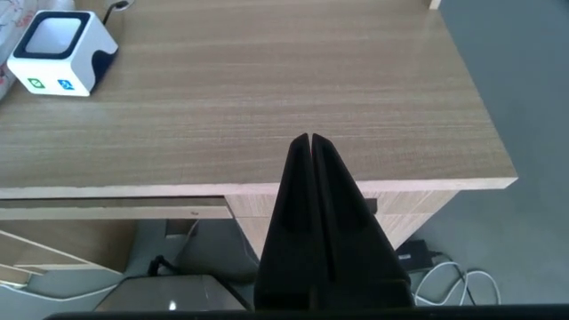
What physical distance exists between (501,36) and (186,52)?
1.900 meters

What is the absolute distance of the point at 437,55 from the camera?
46.7cm

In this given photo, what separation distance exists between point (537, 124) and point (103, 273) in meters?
1.892

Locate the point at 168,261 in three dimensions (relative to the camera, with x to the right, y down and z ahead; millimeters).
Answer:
(-391, 348, 974)

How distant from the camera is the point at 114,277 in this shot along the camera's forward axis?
38.19 inches

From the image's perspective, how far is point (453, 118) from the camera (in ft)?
1.322

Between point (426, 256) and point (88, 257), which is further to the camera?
point (426, 256)

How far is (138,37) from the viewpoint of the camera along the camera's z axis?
50.2cm

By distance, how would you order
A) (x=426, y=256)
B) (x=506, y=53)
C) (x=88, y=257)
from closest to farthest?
1. (x=88, y=257)
2. (x=426, y=256)
3. (x=506, y=53)

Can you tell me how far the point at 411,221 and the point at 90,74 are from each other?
0.583 metres

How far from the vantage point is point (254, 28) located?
0.508 m

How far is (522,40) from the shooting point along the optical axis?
160.4 cm

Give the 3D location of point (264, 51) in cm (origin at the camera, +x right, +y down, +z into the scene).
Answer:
(-3.2, -17.9, 47.4)

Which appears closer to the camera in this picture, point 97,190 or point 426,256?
point 97,190

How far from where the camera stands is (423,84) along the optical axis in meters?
0.434

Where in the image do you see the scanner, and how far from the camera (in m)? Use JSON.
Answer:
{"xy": [57, 53], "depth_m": 0.393}

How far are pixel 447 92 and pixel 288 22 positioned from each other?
0.955ft

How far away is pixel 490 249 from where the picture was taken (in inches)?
41.11
